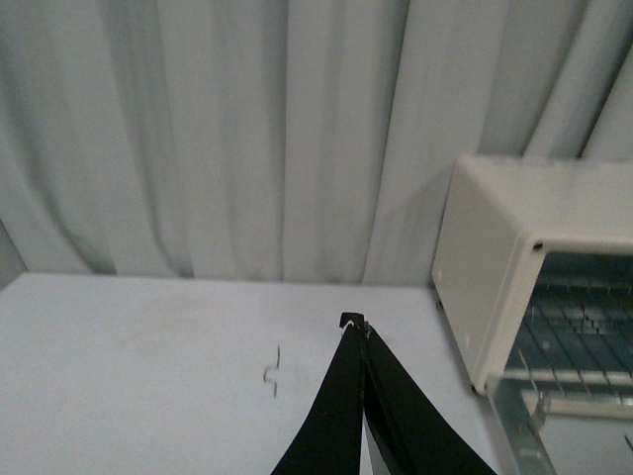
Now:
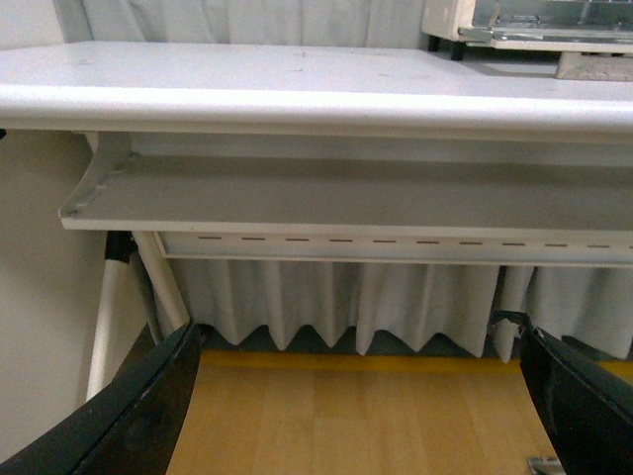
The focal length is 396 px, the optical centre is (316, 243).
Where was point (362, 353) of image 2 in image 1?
hidden
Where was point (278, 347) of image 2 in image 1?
hidden
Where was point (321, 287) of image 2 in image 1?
hidden
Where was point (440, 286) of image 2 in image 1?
hidden
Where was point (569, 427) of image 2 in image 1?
on the gripper
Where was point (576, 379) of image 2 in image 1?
on the gripper
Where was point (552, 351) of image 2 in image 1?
on the gripper
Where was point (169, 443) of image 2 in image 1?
on the gripper
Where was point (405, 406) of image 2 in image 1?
hidden
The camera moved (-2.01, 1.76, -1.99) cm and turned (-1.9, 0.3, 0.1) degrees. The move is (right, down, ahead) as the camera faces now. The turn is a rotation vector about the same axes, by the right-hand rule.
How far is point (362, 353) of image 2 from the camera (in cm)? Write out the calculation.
Same point in image 1: hidden, so can't triangulate
Depth ≈ 92.5 cm
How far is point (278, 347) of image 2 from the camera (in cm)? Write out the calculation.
Same point in image 1: hidden, so can't triangulate
Depth ≈ 94.8 cm
